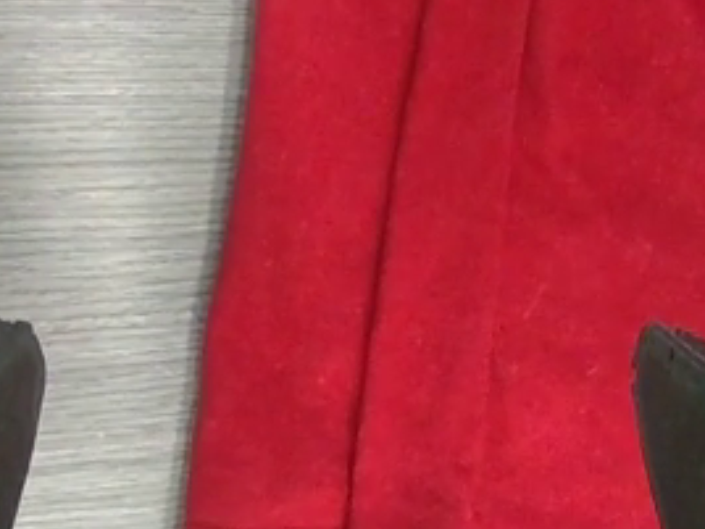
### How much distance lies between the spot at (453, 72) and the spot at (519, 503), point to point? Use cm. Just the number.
14.5

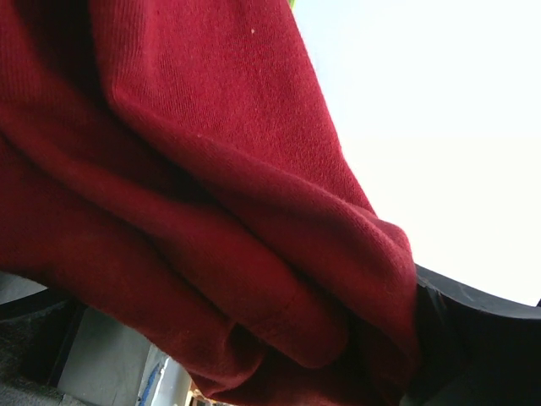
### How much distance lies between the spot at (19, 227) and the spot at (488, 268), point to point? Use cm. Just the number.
89.0

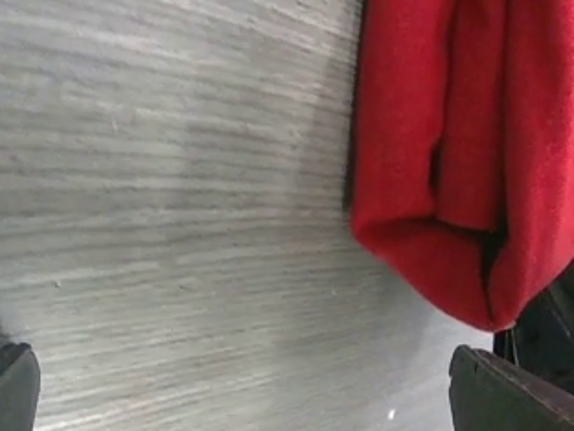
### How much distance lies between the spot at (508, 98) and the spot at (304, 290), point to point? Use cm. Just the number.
8.3

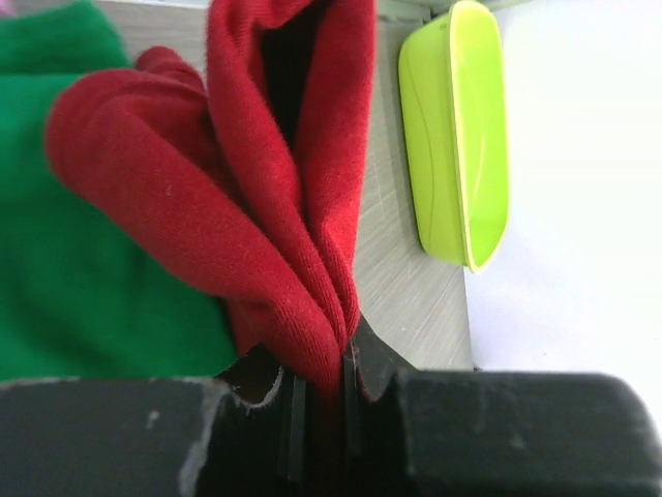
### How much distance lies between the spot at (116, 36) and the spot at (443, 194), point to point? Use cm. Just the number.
40.0

